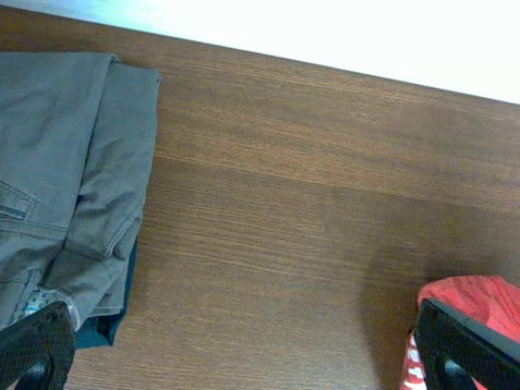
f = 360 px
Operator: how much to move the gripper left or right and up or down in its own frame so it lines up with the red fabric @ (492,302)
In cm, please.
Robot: 23.0 cm to the right / 16.4 cm down
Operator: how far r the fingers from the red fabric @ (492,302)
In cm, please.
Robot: 33.6 cm
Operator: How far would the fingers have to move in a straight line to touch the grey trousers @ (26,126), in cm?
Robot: 29.0 cm
